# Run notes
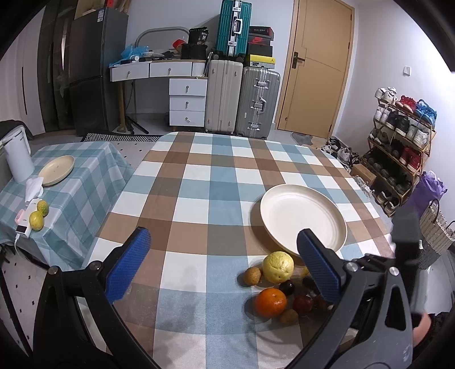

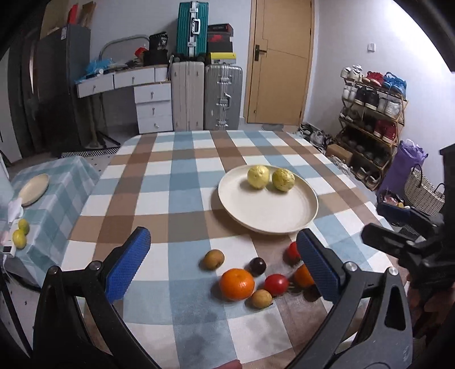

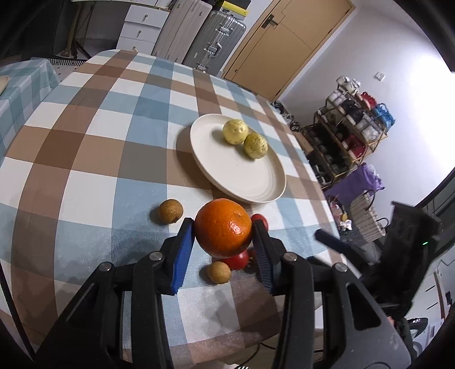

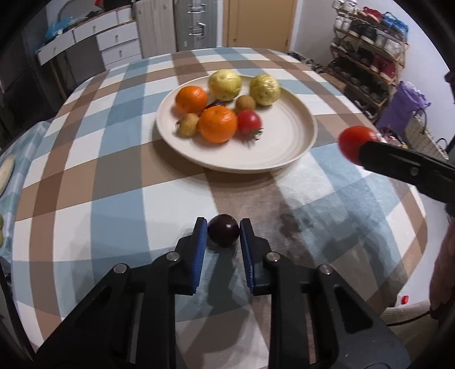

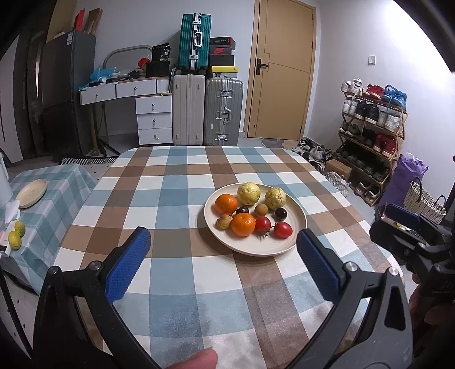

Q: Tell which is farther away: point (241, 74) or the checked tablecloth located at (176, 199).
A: point (241, 74)
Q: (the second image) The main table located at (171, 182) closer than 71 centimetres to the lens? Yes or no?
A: yes
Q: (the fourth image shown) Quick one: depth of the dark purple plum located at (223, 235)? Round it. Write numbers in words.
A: twelve centimetres
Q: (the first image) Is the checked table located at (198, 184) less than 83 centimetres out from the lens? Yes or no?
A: yes
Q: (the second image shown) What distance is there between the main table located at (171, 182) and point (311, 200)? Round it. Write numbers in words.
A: thirty centimetres
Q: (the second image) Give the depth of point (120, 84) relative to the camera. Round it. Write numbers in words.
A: one hundred twenty-two centimetres
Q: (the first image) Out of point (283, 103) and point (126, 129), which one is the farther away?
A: point (283, 103)
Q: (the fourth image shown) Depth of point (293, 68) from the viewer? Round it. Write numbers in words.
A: thirty-eight centimetres
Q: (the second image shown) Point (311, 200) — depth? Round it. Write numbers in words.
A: thirty-two centimetres
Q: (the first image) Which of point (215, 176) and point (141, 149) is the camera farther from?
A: point (141, 149)
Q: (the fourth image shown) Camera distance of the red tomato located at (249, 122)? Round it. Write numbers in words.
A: eighteen centimetres
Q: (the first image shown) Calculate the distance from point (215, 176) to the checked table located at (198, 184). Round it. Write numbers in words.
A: five centimetres
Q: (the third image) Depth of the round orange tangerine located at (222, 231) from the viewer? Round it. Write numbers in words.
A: ten centimetres
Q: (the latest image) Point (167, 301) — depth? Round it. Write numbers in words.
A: eighteen centimetres
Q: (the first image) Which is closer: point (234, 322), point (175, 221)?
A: point (234, 322)
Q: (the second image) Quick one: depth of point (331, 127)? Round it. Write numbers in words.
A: one hundred ninety-three centimetres
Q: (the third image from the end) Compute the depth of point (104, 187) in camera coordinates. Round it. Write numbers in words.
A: seventeen centimetres
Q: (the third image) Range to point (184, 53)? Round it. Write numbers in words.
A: one hundred twenty-four centimetres
